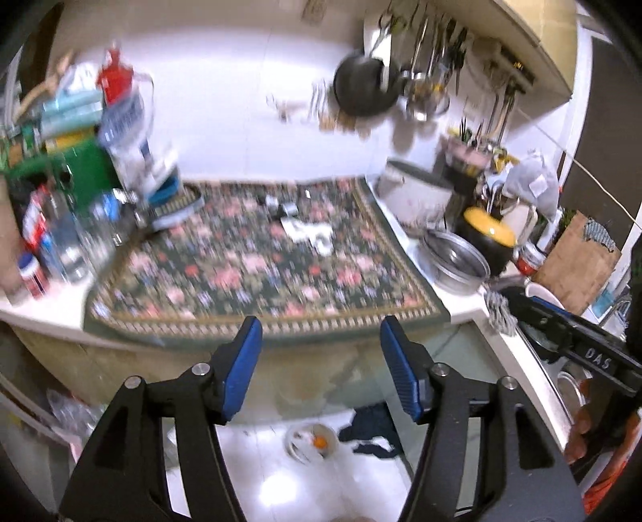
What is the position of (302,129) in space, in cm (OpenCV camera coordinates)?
(-5.8, -39.4, 67.7)

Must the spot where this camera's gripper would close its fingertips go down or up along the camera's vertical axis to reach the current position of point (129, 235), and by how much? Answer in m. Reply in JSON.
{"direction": "up", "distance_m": 0.085}

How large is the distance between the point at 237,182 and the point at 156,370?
57.7cm

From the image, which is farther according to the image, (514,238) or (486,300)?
(514,238)

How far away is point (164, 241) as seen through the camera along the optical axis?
46.9 cm

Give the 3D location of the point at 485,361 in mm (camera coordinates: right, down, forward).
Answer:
(433, 271, 505)

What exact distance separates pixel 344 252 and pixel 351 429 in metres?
0.789

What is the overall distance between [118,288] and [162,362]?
0.532ft

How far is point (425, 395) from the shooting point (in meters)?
0.065

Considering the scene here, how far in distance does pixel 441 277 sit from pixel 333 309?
29.5cm

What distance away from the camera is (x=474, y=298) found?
557 mm

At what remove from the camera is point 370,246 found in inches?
25.16

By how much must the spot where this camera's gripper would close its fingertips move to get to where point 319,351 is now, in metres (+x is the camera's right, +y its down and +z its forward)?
(-0.004, 0.147, 0.330)

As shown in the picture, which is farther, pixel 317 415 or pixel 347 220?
pixel 317 415

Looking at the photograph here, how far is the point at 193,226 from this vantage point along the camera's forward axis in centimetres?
53.7

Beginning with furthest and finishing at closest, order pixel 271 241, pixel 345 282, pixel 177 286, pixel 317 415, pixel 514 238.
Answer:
1. pixel 317 415
2. pixel 514 238
3. pixel 271 241
4. pixel 345 282
5. pixel 177 286

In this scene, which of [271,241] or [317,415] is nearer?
[271,241]

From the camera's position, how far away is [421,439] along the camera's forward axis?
2.257 ft

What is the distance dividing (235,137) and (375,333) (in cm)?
64.2

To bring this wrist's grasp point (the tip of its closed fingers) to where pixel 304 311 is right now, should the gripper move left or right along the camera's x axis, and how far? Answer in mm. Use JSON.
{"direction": "left", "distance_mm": 29}

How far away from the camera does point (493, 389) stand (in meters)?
0.061

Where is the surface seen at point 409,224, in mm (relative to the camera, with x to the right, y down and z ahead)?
(261, -102, 694)

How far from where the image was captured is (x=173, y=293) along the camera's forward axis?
1.228 feet

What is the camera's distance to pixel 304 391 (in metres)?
0.606

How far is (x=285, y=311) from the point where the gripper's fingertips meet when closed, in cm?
29.1

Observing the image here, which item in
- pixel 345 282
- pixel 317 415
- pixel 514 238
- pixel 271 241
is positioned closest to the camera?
pixel 345 282

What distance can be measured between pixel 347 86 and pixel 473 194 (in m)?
0.672
